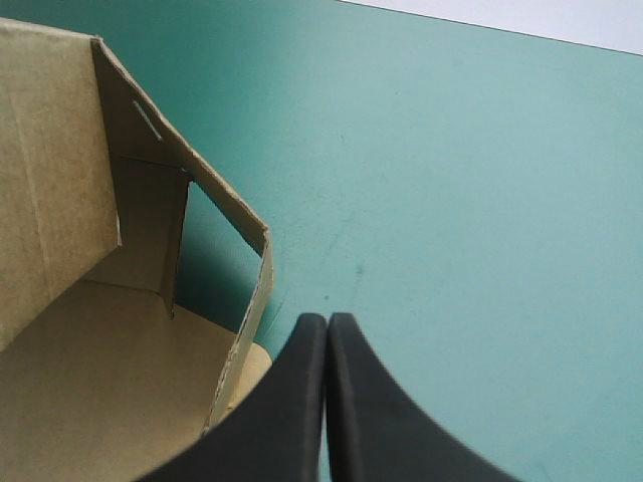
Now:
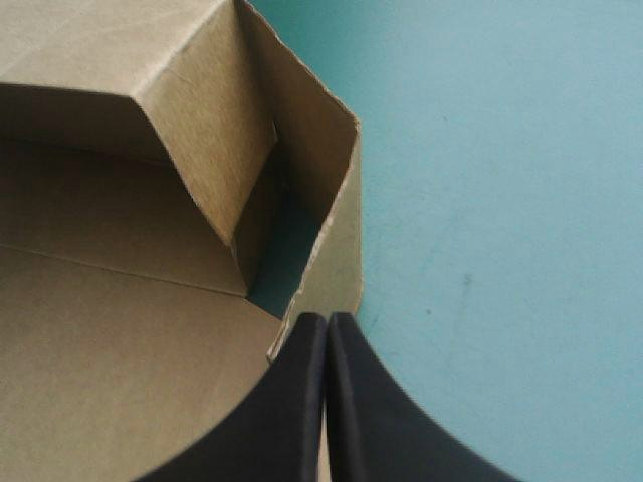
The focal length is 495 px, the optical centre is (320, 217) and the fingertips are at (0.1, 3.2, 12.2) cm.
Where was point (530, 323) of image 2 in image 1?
[410, 303]
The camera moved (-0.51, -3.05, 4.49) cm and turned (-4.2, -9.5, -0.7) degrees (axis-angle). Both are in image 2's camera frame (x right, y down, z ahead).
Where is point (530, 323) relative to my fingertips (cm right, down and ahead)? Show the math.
In image 1: (410, 303)
Lens distortion: small
Without the rotation = (410, 303) rotated by (4.2, 9.5, 0.7) degrees = (496, 271)
Disparity in y = 271 - 323 = -52 px
Pixels from centre = 271 - 217 = 54 px
Depth = (focal length * move down - pixels from centre * move ahead) / disparity = (495 * (-3.05) - 54 * 4.49) / (-52) = (-1509.75 - 242.46) / (-52) = -1752.21 / (-52) = 33.7 cm
Right of the camera = (x - centre x) * depth / focal length = (530 - 320) * 33.7 / 495 = 14.3 cm
Down from the camera = (y - centre y) * depth / focal length = (323 - 217) * 33.7 / 495 = 7.2 cm
From the fingertips = (right, down, depth) - fingertips = (14.3, 7.2, 33.7) - (0.1, 3.2, 12.2) = (14.2, 4.0, 21.5) cm
Would the fingertips close on that exact spot? no
